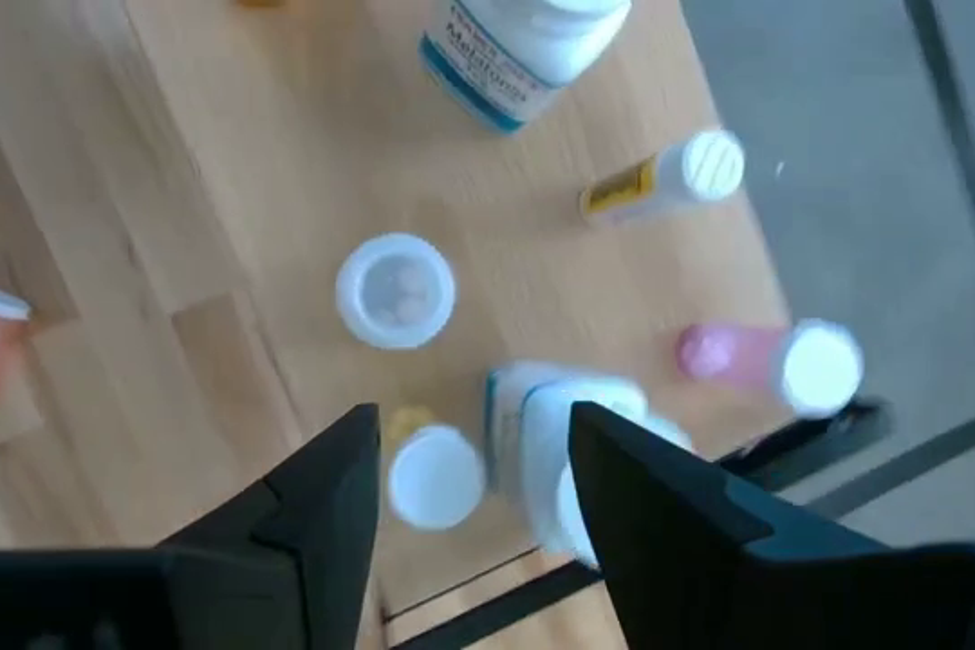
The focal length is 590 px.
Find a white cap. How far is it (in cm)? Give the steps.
Position in the image: (394, 278)
Endpoints: (336, 290), (454, 290)
Size in the image = 454 - 336 = 118 px
True size ≈ 3.1 cm
Depth = focal length × true size / size in the image = 590 × 3.1 / 118 = 15.5 cm
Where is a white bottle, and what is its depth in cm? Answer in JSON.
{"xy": [508, 47], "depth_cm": 16.5}
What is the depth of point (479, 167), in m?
0.22
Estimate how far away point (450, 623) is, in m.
0.19
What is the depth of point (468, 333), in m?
0.22
